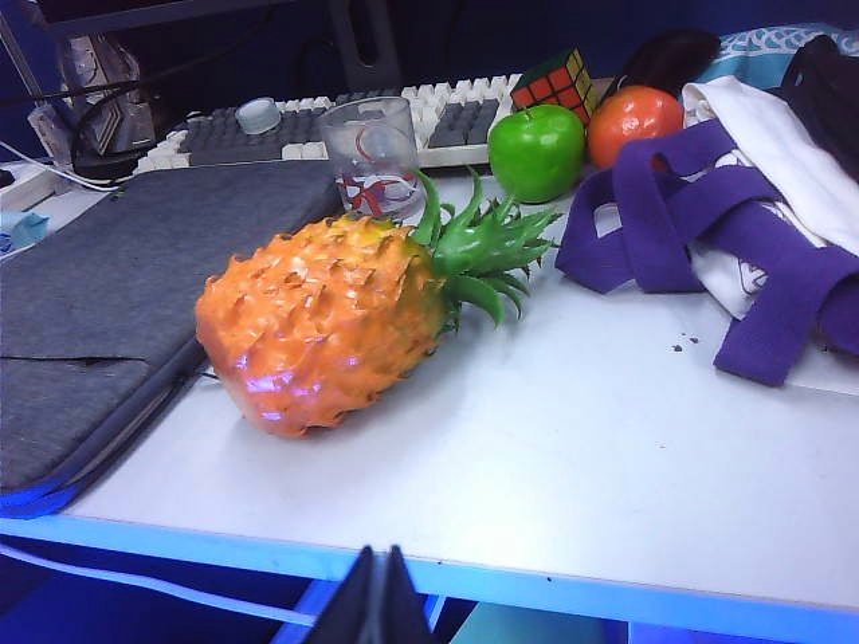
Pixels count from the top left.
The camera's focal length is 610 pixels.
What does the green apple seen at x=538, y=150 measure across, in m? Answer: 0.078 metres
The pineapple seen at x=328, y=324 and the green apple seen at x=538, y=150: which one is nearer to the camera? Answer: the pineapple
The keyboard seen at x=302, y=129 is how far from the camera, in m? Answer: 0.666 metres
